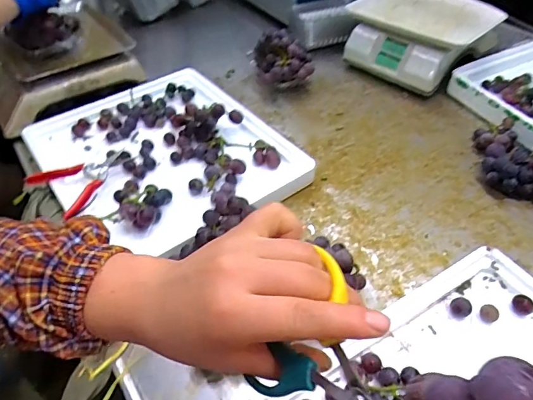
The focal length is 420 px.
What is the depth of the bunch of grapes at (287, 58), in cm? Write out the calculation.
Endpoints: (259, 39), (302, 83)
Physical span ≈ 14.1 cm
Apparent span = √((302 - 259)² + (83 - 39)²) = 62 px
Depth = focal length × physical span / apparent span = 420 × 14.1 / 62 = 95.5 cm
